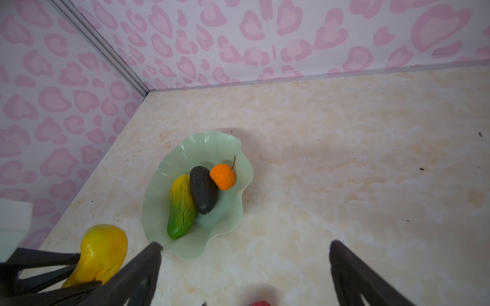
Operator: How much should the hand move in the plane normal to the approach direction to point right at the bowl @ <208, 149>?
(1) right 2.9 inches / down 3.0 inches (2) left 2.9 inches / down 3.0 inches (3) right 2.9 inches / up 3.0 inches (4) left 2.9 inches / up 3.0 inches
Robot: 2
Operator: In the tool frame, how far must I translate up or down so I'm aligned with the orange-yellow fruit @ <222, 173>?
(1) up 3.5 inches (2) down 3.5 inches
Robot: 2
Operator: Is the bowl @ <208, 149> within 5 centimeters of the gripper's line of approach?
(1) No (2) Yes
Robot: 1
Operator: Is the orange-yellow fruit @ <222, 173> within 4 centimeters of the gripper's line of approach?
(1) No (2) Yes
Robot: 1
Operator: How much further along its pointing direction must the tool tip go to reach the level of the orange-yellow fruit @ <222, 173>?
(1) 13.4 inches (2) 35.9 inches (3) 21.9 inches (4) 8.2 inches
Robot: 4
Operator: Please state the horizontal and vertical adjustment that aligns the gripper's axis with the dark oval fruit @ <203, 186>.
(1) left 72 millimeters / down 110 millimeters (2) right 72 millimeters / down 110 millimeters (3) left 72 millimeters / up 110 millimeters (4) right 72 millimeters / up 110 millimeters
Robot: 1
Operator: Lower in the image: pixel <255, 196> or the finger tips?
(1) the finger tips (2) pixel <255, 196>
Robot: 1
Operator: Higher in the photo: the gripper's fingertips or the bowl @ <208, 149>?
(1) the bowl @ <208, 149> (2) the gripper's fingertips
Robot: 1
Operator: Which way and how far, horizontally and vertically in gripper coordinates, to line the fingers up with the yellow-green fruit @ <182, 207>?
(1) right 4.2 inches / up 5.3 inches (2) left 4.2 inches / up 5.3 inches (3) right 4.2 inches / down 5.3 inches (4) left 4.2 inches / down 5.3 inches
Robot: 4
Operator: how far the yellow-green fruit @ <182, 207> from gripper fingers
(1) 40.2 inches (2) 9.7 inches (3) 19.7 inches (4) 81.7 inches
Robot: 2
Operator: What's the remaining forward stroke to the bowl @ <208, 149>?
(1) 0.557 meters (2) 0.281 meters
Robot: 2
